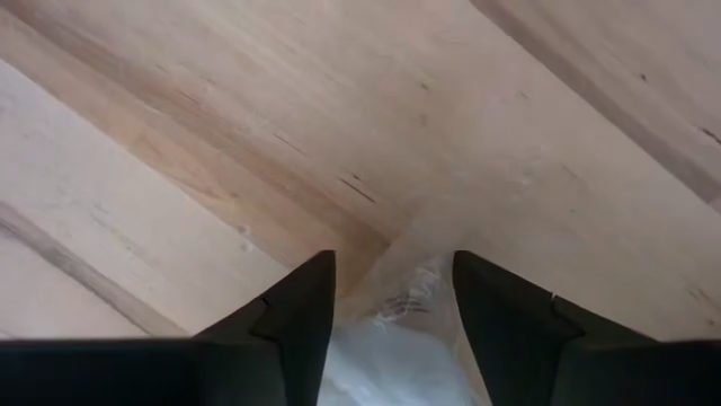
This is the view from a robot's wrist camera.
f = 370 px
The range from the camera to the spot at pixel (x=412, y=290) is 0.115 meters.
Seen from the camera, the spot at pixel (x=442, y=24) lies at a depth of 0.094 meters.
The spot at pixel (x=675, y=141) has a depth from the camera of 0.096 meters.
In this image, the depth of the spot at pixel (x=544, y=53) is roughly 0.094 meters.
